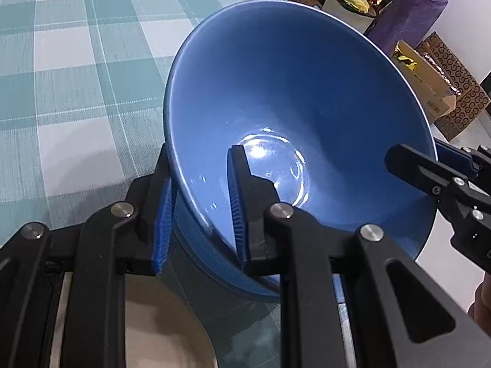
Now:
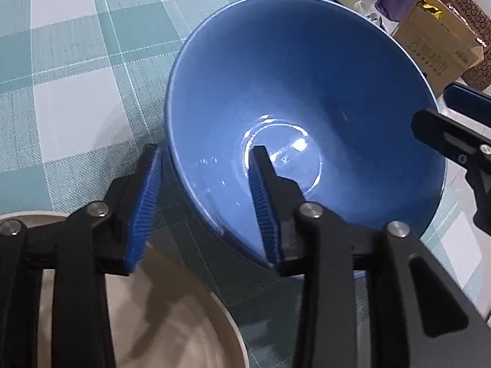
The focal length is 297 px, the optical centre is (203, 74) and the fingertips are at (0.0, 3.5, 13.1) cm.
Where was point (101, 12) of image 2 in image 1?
[98, 62]
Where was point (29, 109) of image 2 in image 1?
[33, 148]
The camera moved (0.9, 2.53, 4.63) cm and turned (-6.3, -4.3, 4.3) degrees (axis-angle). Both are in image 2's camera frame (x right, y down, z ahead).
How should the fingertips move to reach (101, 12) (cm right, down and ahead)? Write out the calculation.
Match in image 1: (98, 62)
Lens distortion: too large to triangulate
Depth by eye ≈ 31.6 cm
Right of the camera ≈ -11.5 cm
Down from the camera ≈ -7.0 cm
From the fingertips = (right, down, depth) - fingertips = (-11.5, -7.0, 31.6) - (0.0, 3.5, 13.1) = (-11.5, -10.5, 18.5) cm
Would the fingertips close on that exact spot? no
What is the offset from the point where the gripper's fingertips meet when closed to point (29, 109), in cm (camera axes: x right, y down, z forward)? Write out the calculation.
Match in image 1: (33, 148)
Lens distortion: large, but it has little effect on this depth
Without the rotation = (33, 148) rotated by (6.3, 4.3, -4.3) degrees = (69, 123)
Parallax in x = 69 - 29 = 40 px
Pixels from centre = 69 - 203 = -134 px
Depth = (focal length * move right - pixels from centre * move ahead) / parallax = (297 * 0.9 - (-134) * 4.63) / 40 = (267.3 - (-620.42)) / 40 = 887.72 / 40 = 22.2 cm
Right of the camera ≈ -14.9 cm
Down from the camera ≈ 3.0 cm
From the fingertips = (right, down, depth) - fingertips = (-14.9, 3.0, 22.2) - (0.0, 3.5, 13.1) = (-14.9, -0.5, 9.1) cm
Would the fingertips close on that exact spot? no
